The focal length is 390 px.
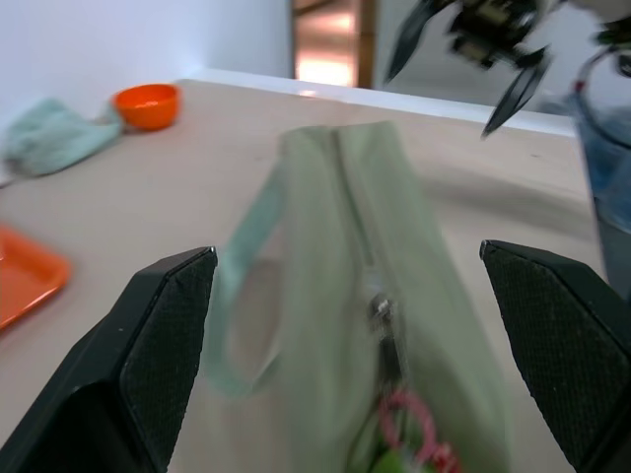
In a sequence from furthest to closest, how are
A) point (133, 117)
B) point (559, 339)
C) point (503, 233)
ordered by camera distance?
point (133, 117)
point (503, 233)
point (559, 339)

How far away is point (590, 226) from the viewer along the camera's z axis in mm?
427

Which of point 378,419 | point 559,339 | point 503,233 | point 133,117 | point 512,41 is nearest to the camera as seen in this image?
point 559,339

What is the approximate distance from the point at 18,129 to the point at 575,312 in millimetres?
692

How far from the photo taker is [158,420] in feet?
0.22

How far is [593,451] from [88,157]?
64.9 centimetres

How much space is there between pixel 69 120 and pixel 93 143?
0.178ft

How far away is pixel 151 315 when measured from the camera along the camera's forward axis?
6.6 cm

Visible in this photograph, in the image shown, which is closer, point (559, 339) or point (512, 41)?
point (559, 339)

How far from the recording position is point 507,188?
486mm

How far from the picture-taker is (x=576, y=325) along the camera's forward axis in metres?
0.07

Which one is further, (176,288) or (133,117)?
(133,117)

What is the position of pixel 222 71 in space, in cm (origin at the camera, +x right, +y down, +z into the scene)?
(-21.4, -37.0, 86.5)

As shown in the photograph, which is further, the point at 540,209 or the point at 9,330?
the point at 540,209

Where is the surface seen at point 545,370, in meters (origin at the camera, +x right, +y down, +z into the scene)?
(0.045, 0.027, 0.076)

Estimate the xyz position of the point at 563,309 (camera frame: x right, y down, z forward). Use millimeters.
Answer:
(45, 13, 70)

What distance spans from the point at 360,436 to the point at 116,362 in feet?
0.55

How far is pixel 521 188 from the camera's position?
487mm

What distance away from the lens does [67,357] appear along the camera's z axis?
0.06 meters

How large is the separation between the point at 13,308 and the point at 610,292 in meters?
0.41

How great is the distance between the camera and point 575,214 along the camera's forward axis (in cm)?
44.5

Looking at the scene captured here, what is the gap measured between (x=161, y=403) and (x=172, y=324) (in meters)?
0.01

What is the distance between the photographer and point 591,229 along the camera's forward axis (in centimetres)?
42.3
